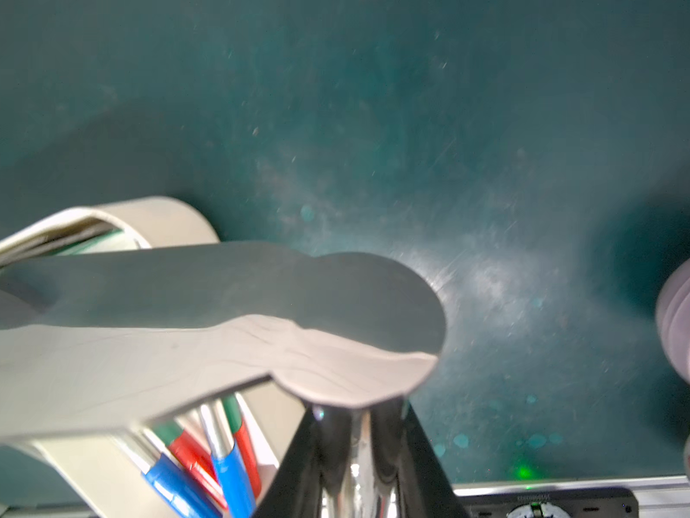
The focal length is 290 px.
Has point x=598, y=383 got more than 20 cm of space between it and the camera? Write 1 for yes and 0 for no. 1
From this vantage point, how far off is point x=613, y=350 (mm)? 251 mm.
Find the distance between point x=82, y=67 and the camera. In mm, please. 243 mm.
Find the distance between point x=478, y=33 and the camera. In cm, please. 18.9 cm.
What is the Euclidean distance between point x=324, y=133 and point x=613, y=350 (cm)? 30.2 cm.
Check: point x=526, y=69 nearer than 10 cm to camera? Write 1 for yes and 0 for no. 0
